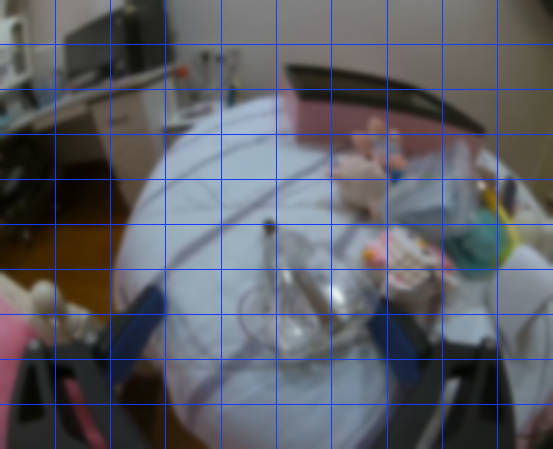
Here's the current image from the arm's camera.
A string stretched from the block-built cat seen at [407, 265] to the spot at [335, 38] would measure 143.3 centimeters.
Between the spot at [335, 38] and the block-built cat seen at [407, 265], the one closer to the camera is the block-built cat seen at [407, 265].
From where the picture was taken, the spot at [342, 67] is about 112.5 centimeters away.
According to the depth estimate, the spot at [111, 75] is 91.1 centimeters from the camera.
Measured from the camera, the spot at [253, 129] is 24.7 centimeters away.
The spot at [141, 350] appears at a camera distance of 7.6 centimeters.
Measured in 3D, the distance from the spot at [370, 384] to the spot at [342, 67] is 148.6 centimeters.
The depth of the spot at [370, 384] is 7.5 centimeters.
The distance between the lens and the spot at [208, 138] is 22.7 centimeters.
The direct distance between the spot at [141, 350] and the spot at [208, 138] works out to 20.9 centimeters.
